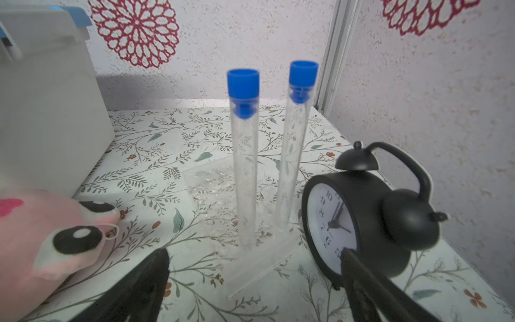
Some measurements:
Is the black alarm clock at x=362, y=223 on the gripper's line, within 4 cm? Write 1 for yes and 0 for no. 0
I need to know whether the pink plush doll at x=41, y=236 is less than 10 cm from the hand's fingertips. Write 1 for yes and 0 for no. 0
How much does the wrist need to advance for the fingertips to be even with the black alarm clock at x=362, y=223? The black alarm clock at x=362, y=223: 2.8 cm.
